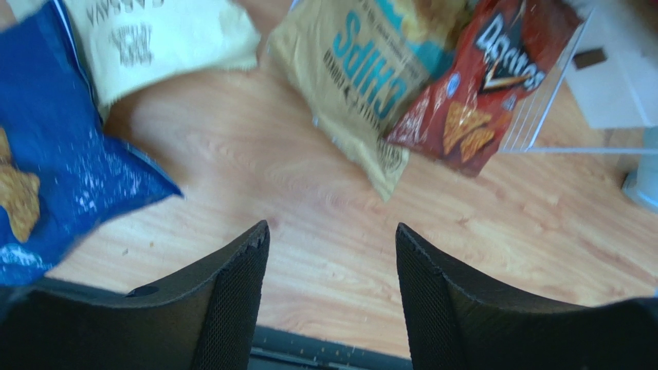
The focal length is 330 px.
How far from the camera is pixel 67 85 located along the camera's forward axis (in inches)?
9.20

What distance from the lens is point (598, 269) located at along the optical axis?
0.577 m

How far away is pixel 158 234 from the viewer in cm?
33.4

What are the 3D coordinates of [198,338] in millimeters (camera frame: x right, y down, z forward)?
(-30, 33, 73)

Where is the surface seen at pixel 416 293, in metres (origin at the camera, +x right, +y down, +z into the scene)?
(0.028, 0.036, 0.113)

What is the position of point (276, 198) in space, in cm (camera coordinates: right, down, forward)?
(-6.4, 1.1, 37.0)

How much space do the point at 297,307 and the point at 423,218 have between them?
19.6 cm

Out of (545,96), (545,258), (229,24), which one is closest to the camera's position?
(229,24)

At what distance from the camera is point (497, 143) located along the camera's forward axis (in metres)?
0.415

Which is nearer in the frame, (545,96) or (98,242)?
(98,242)

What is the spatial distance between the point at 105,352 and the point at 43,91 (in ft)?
0.862

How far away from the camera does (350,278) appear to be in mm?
413

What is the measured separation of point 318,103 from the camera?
30.4cm

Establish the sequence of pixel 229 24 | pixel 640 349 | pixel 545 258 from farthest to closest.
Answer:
1. pixel 545 258
2. pixel 229 24
3. pixel 640 349

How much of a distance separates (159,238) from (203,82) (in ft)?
0.534

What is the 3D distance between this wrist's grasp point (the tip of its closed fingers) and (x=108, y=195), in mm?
202

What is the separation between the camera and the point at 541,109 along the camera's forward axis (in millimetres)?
489

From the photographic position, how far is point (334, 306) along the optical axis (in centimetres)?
41.0

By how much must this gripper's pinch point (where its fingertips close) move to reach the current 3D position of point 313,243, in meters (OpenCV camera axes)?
(-0.023, 0.045, 0.242)

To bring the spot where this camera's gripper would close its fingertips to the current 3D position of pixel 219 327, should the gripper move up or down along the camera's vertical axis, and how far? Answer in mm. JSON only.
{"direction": "down", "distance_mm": 17}

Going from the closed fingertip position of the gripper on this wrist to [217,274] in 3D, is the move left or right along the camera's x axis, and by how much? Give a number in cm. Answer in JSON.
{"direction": "left", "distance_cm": 3.0}

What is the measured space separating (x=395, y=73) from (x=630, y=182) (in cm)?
48.9

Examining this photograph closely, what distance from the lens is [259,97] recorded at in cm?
35.2

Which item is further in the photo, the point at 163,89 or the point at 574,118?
the point at 574,118

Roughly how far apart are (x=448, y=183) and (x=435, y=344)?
38.0cm

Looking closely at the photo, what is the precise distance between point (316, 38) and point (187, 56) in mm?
113

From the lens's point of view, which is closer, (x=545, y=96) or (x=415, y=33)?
(x=415, y=33)
